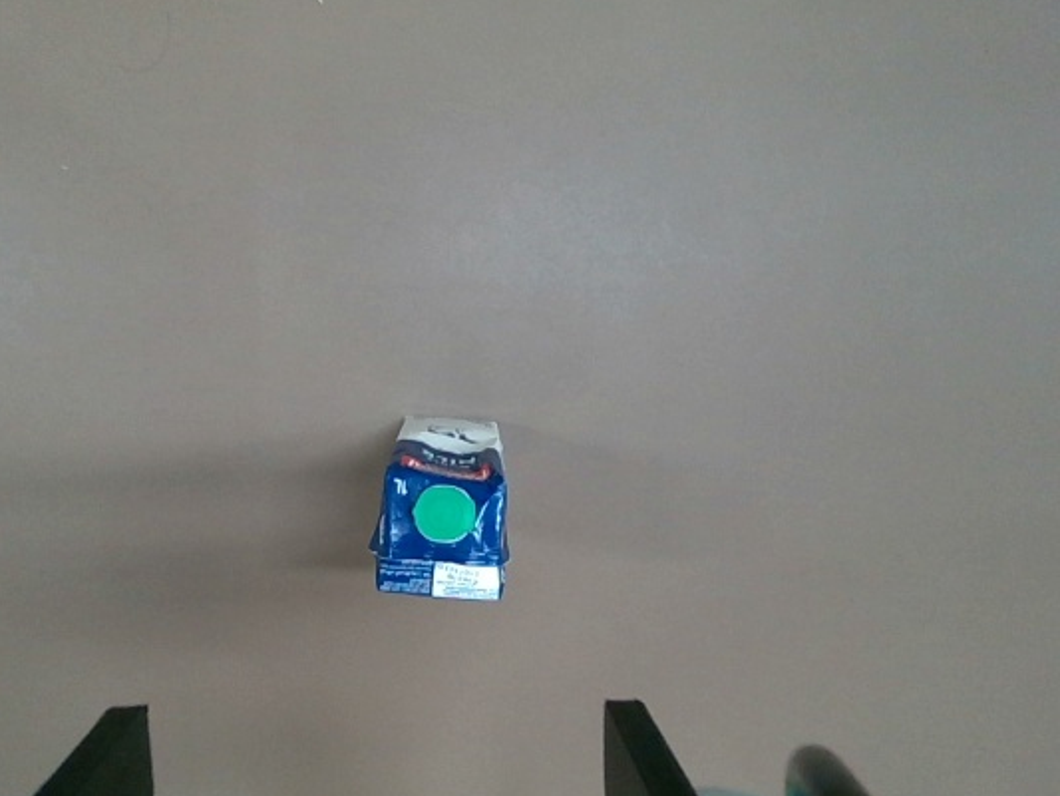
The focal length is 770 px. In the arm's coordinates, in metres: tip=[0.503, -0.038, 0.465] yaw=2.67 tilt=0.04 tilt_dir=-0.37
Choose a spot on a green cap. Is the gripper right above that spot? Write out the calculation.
Green cap: at (444, 512)
Spot straight below the gripper: (422, 480)
Gap right in the picture ≈ 0.012 m
Gap up in the picture ≈ -0.017 m
Picture right, in the arm's axes = (cos(yaw), sin(yaw)) = (cos(2.67), sin(2.67)) = (-0.891, 0.454)
Picture up, in the arm's axes = (-sin(yaw), cos(yaw)) = (-0.454, -0.891)
Move = gap right · picture right + gap up · picture up = 0.012 · (-0.891, 0.454) + (-0.017) · (-0.454, -0.891) = (-0.003, 0.021) m
Target = tip + move = (0.503, -0.038) + (-0.003, 0.021) = (0.500, -0.017) m
Length of the move = √((-0.003)² + 0.021²) = 0.021 m
Lined up (within 0.02 m)? 0.021 ≥ 0.02, so no
